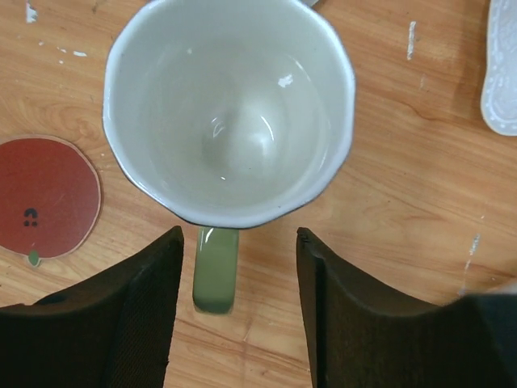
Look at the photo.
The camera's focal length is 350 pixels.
### How far are the fingers' ends from the green handle?
A. 1.1in
B. 1.8in
C. 0.7in
A

### Relative to the gripper, how far over to the left or right is the red coaster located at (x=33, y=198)?
A. right: 5.5in
B. left: 5.5in
B

### Going 1in along the direction the fingers point: short of the red coaster still?
A. No
B. Yes
B

